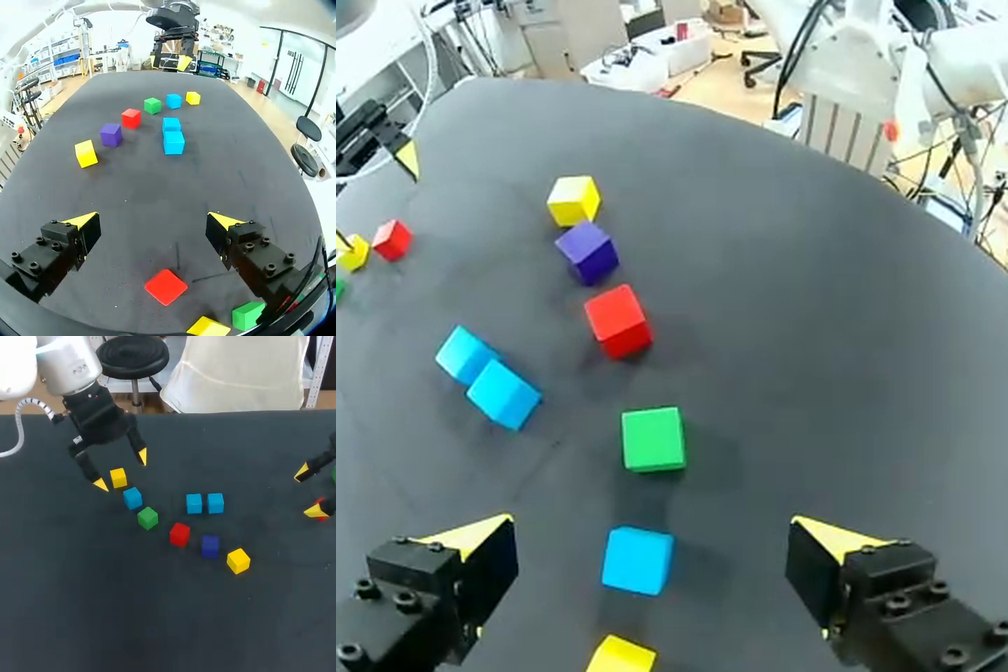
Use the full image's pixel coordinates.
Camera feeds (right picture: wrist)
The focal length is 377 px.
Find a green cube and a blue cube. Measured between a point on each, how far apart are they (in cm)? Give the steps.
Green cube: at (651, 440), depth ≈ 19.5 cm
Blue cube: at (637, 561), depth ≈ 17.5 cm
Difference in the image plane ≈ 6.1 cm
Depth difference = 19.5 - 17.5 = 2.0 cm
Total distance = sqrt(difference in the image plane^2 + depth difference^2) = sqrt(6.1^2 + 2.0^2) = 6.4 cm
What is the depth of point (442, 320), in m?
0.283
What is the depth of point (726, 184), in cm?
28.1
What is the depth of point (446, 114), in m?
0.440
